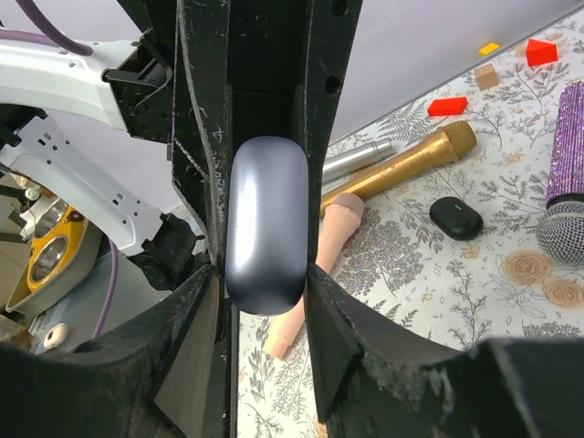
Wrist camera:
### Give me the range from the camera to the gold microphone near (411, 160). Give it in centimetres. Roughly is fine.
53 cm

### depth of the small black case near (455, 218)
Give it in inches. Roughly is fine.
17 in

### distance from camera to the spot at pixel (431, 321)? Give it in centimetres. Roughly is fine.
40 cm

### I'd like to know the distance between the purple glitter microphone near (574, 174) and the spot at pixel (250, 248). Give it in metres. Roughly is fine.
0.38 m

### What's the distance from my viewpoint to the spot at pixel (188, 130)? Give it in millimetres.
201 mm

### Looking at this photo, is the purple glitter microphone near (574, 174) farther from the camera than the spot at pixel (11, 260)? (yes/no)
no

